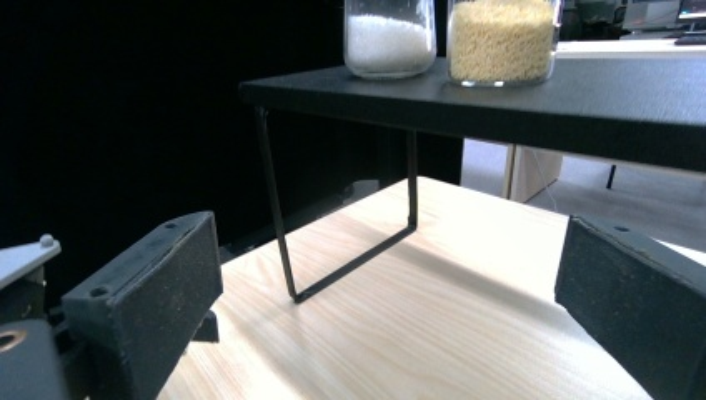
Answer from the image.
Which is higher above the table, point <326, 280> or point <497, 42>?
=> point <497, 42>
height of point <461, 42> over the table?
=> ~24.1 centimetres
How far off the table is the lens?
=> ~25.4 centimetres
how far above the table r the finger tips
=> ~19.9 centimetres
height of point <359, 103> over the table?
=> ~21.4 centimetres
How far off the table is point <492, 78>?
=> ~22.3 centimetres
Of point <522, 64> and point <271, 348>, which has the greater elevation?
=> point <522, 64>
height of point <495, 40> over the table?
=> ~24.2 centimetres
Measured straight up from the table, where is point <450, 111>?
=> ~21.5 centimetres
